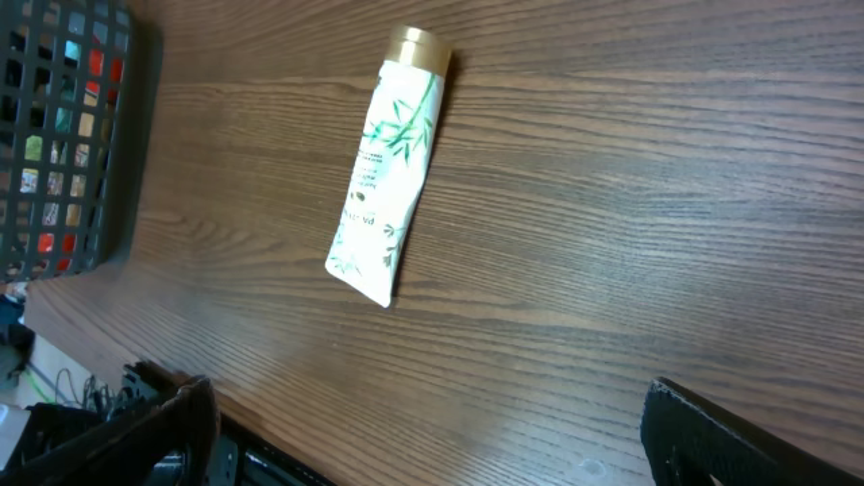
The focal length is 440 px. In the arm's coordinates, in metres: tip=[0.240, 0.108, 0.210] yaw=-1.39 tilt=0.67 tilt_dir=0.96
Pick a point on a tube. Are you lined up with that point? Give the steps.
Tube: at (385, 182)
Spot straight below the gripper: (594, 303)
Gap right in the image ≈ -0.150 m
Gap up in the image ≈ 0.088 m
Image right, in the arm's axes = (cos(yaw), sin(yaw)) = (cos(-1.39), sin(-1.39)) = (0.180, -0.984)
Image up, in the arm's axes = (-sin(yaw), cos(yaw)) = (0.984, 0.180)
Move = gap right × image right + gap up × image up = -0.150 × (0.180, -0.984) + 0.088 × (0.984, 0.180) = (0.060, 0.163) m
Goal = tip + move = (0.240, 0.108) + (0.060, 0.163) = (0.300, 0.271) m
Length of the move = √(0.060² + 0.163²) = 0.174 m
Lined up (within 0.02 m)? 0.174 ≥ 0.02, so no
